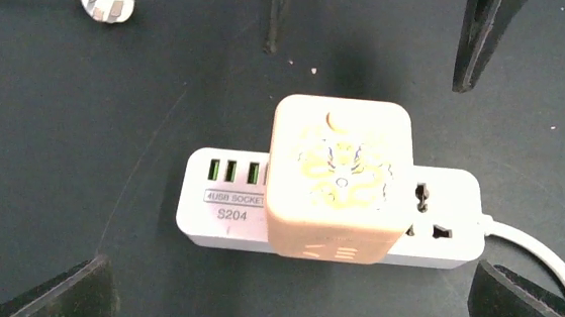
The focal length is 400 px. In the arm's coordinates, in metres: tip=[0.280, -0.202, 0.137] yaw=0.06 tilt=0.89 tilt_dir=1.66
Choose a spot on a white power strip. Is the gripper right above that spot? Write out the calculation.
White power strip: pixel (231, 219)
Where the gripper would land: (304, 316)
Error right in the image ≈ -0.036 m
Error up in the image ≈ 0.045 m
Image right, in the arm's axes = (cos(yaw), sin(yaw)) = (cos(0.06), sin(0.06)) = (0.998, 0.060)
Image up, in the arm's axes = (-sin(yaw), cos(yaw)) = (-0.060, 0.998)
Move = error right × image right + error up × image up = -0.036 × (0.998, 0.060) + 0.045 × (-0.060, 0.998) = (-0.039, 0.043) m
New position = tip + move = (0.280, -0.202) + (-0.039, 0.043) = (0.241, -0.159) m
Length of the move = √((-0.039)² + 0.043²) = 0.058 m
Lined up (within 0.02 m)? 0.058 ≥ 0.02, so no
